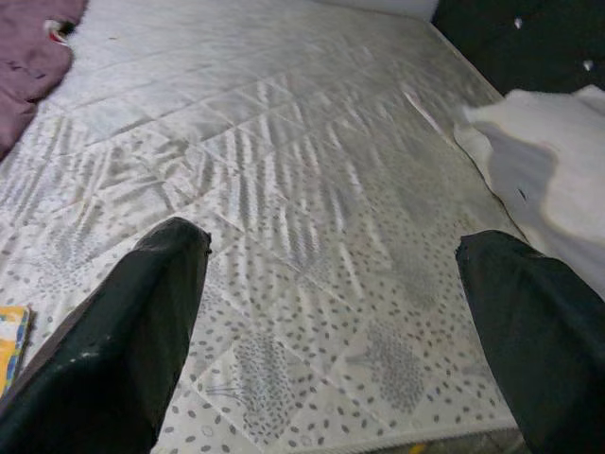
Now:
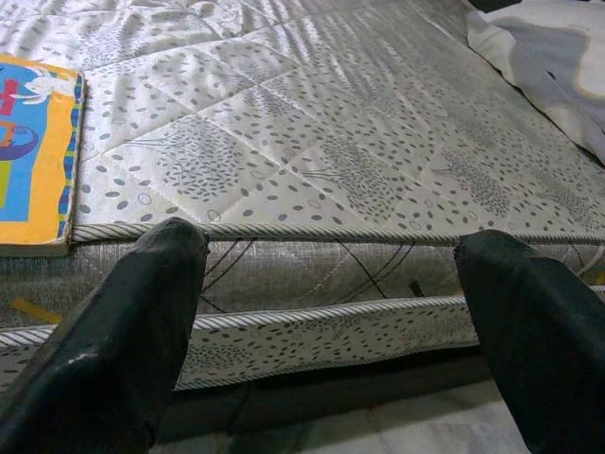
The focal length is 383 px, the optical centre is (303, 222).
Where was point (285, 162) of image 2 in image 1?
[193, 379]
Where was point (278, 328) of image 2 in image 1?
out of view
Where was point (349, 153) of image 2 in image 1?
[261, 353]
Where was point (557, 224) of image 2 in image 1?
[475, 410]
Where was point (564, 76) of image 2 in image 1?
[534, 199]
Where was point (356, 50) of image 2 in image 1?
[312, 191]
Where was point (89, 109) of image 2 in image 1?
[29, 344]
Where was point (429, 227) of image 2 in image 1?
[320, 441]
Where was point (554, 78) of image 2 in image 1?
[525, 199]
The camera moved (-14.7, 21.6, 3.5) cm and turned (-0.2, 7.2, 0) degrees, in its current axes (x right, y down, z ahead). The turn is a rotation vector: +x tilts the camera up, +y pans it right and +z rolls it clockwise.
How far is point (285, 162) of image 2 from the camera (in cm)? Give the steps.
Same point in image 1: (193, 379)
Lens distortion: small
Corrected for the turn = (193, 379) rotated by (0.2, -7.2, 0) degrees = (139, 385)
Parallax in y = 385 - 162 = 223 px
Pixels from centre = 385 - 222 = 163 px
Depth = (focal length × move down - pixels from centre × move ahead) / parallax = (383 × 21.6 - 163 × 3.5) / 223 = (8272.8 - 570.5) / 223 = 7702.3 / 223 = 34.5 cm
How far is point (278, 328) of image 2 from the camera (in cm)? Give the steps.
Same point in image 1: out of view, so can't triangulate
Estimated depth ≈ 32.2 cm
